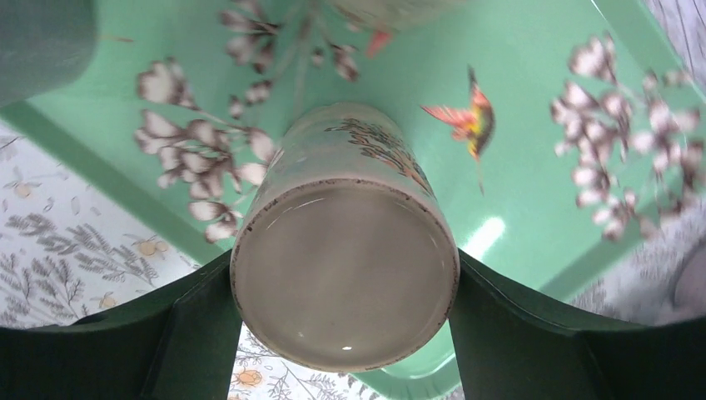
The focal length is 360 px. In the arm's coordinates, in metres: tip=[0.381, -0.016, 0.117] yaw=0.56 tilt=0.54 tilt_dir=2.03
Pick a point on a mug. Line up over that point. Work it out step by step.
Mug: pixel (344, 262)
Where the gripper would land: (349, 248)
Gap right in the picture ≈ -0.003 m
Gap up in the picture ≈ 0.015 m (measured parallel to the ground, though from here the point appears below the landing spot)
Picture right, in the arm's axes = (cos(yaw), sin(yaw)) = (cos(0.56), sin(0.56)) = (0.847, 0.531)
Picture up, in the arm's axes = (-sin(yaw), cos(yaw)) = (-0.531, 0.847)
Move = gap right × picture right + gap up × picture up = -0.003 × (0.847, 0.531) + 0.015 × (-0.531, 0.847) = (-0.011, 0.011) m
Target = tip + move = (0.381, -0.016) + (-0.011, 0.011) = (0.370, -0.005) m
Distance to move = √((-0.011)² + 0.011²) = 0.016 m
Lined up to begin with (within 0.02 m)? 0.016 < 0.02, so yes
